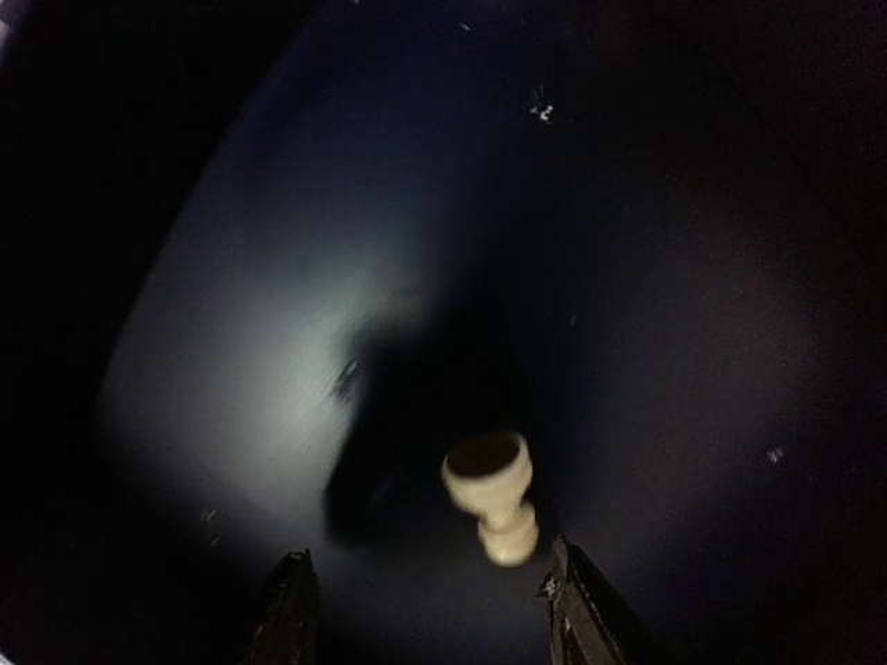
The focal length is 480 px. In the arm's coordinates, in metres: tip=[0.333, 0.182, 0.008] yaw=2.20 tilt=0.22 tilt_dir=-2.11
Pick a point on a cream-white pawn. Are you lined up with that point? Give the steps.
Cream-white pawn: pixel (488, 471)
Going straight down, the gripper lands at: (433, 548)
Offset right in the picture ≈ 0.011 m
Offset up in the picture ≈ 0.025 m
Picture right, in the arm's axes = (cos(yaw), sin(yaw)) = (cos(2.20), sin(2.20)) = (-0.589, 0.808)
Picture up, in the arm's axes = (-sin(yaw), cos(yaw)) = (-0.808, -0.589)
Move = offset right × picture right + offset up × picture up = 0.011 × (-0.589, 0.808) + 0.025 × (-0.808, -0.589) = (-0.027, -0.006) m
Target = tip + move = (0.333, 0.182) + (-0.027, -0.006) = (0.306, 0.176) m
Distance to move = √((-0.027)² + (-0.006)²) = 0.028 m
Lined up (within 0.02 m)? 0.028 ≥ 0.02, so no
